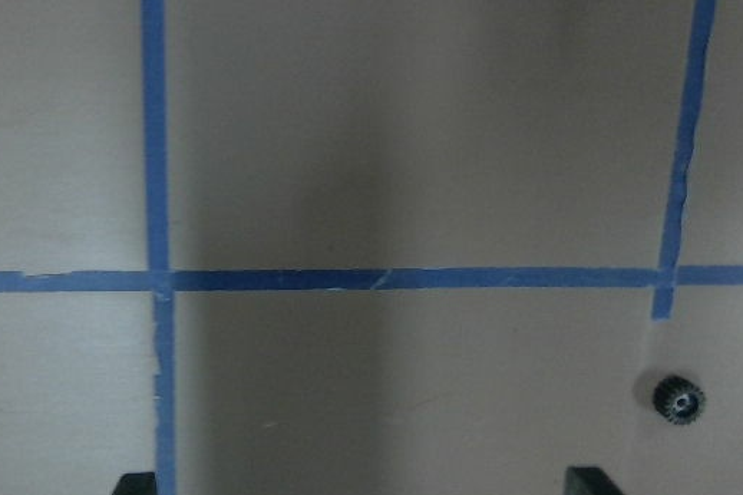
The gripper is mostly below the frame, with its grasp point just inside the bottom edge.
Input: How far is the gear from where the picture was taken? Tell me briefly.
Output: Roughly 13.1 inches from the viewpoint.
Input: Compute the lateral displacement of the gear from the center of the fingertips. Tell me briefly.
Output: It's 6.8 inches right.
